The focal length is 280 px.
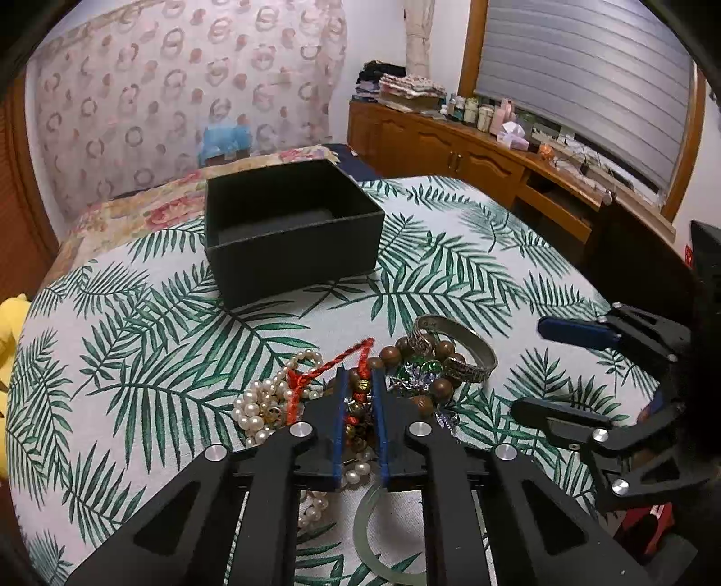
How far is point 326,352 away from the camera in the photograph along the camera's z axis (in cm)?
17.9

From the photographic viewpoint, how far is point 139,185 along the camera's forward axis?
4.379 ft

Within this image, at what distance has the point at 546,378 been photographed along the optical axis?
178mm

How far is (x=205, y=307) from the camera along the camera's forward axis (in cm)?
19.2

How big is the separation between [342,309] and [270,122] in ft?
6.605

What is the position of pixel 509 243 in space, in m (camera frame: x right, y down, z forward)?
(0.182, -0.078, 0.298)

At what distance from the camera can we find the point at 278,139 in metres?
1.695

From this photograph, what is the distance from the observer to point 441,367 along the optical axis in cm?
15.6

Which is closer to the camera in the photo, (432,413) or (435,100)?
(432,413)

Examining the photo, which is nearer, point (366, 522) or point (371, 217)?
point (366, 522)

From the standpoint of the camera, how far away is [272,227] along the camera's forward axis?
264mm

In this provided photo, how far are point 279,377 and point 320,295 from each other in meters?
0.082

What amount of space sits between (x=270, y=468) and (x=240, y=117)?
2113mm

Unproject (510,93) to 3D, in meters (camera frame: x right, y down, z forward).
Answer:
(0.930, -1.318, 1.141)

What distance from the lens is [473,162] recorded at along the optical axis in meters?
1.159

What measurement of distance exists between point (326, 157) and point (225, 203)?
3.851 feet

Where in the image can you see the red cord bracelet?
(355,397)

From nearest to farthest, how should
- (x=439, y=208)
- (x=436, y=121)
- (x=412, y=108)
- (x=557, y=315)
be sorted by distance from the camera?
1. (x=557, y=315)
2. (x=439, y=208)
3. (x=436, y=121)
4. (x=412, y=108)
